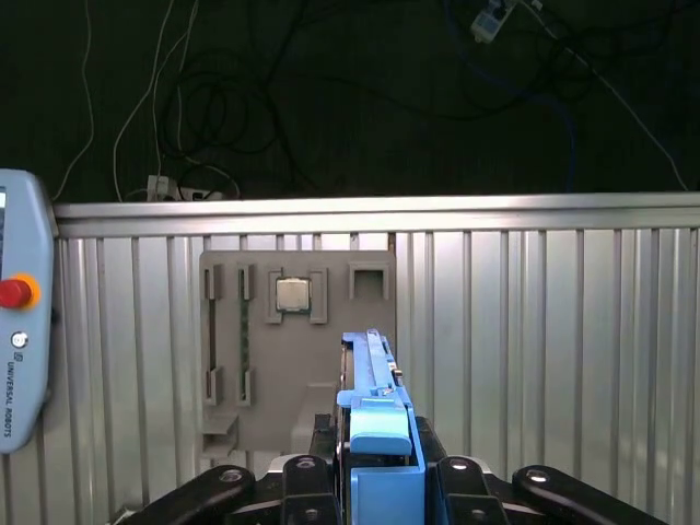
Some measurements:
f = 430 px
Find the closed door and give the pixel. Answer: closed door not visible
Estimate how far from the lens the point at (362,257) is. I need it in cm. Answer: 45.4
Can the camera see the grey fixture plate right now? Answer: yes
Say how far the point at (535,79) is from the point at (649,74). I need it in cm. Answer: 33.5
